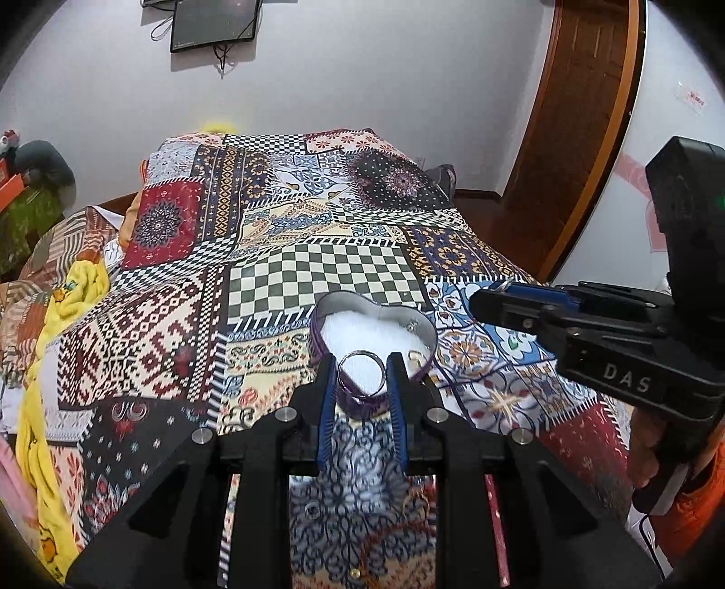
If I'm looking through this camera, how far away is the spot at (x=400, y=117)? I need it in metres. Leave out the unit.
1.372

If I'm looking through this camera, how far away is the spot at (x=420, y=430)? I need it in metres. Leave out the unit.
0.074

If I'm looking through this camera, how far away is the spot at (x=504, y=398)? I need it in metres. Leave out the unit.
0.194

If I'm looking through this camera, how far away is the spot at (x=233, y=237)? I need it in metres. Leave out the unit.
0.438

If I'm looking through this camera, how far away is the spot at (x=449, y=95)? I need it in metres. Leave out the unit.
1.332

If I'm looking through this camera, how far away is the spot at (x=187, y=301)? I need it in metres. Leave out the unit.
0.237

